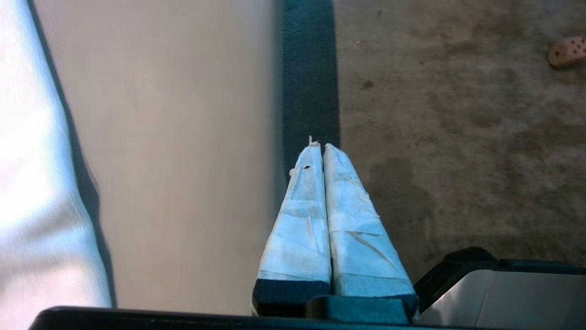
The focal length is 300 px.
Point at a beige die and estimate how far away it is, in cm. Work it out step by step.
Position in the image: (567, 51)
Endpoints: (563, 38), (571, 65)
Size in the image = √((571 − 563)² + (65 − 38)²) = 28 px
True size ≈ 6.1 cm
Depth = focal length × true size ÷ size in the image = 300 × 6.1 ÷ 28 = 65.4 cm
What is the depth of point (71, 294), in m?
0.20
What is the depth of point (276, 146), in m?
0.25
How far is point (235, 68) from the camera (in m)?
0.24
